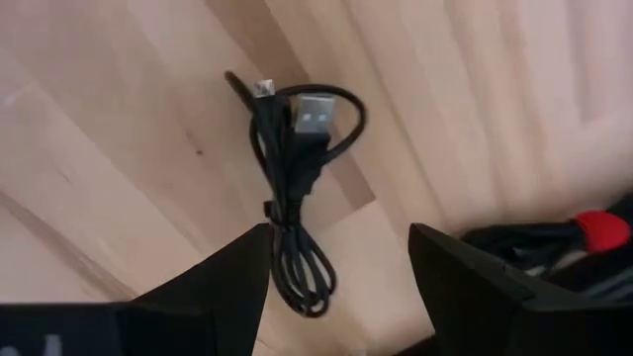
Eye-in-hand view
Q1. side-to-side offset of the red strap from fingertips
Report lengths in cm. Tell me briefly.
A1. My estimate is 14.4cm to the right.

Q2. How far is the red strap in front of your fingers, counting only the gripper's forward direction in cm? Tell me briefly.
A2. About 5.4cm, forward only.

